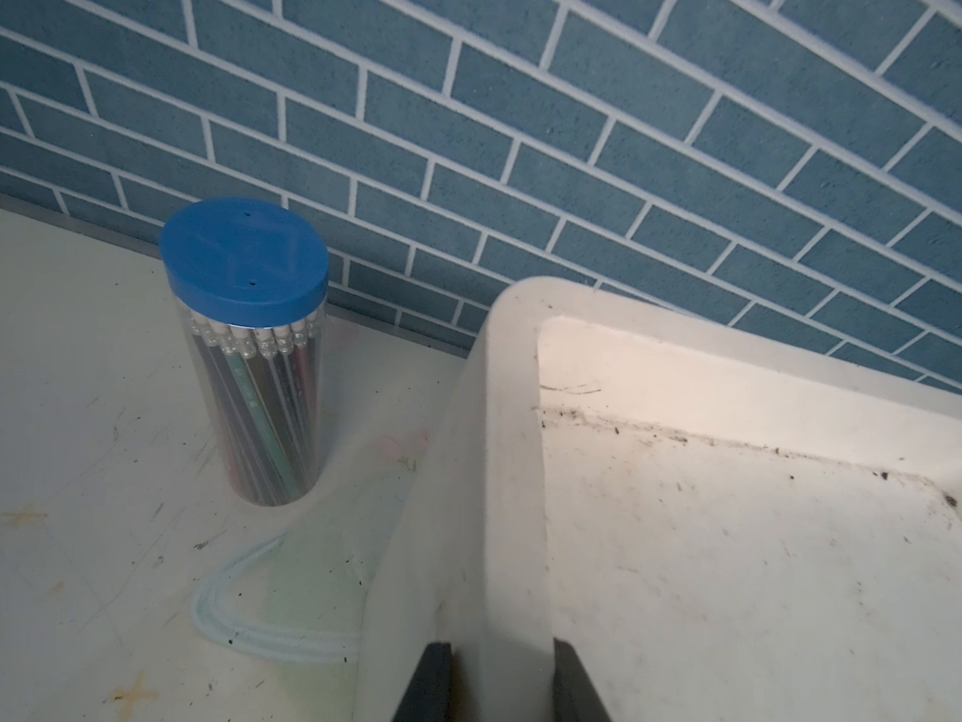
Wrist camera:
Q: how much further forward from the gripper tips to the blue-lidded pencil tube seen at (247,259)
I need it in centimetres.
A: about 13.5 cm
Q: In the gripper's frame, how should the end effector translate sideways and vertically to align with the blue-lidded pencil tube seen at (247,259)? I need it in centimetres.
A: left: 11.2 cm and up: 5.7 cm
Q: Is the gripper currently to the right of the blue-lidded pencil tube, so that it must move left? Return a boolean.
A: true
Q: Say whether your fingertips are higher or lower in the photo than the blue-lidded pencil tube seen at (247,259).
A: lower
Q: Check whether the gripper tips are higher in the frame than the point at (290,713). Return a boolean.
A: true
